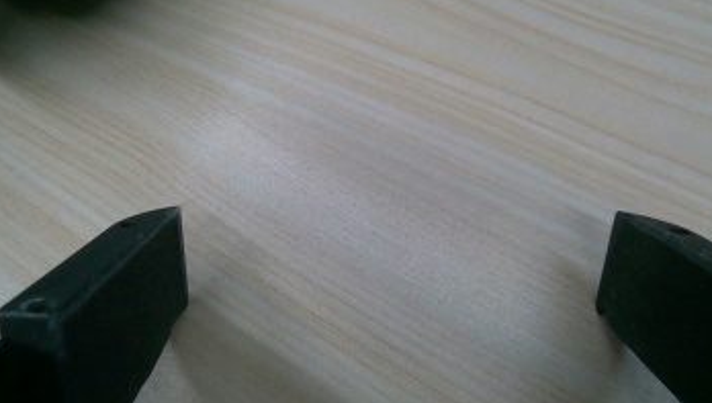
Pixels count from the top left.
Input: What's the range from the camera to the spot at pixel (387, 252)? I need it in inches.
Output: Approximately 4 inches
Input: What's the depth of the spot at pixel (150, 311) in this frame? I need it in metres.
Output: Approximately 0.07 metres
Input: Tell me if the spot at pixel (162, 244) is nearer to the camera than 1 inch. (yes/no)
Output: No
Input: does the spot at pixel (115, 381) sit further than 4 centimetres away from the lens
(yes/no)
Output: Yes
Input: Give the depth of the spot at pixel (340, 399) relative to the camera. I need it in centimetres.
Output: Approximately 9 centimetres
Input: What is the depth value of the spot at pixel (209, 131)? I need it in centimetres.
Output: Approximately 12 centimetres
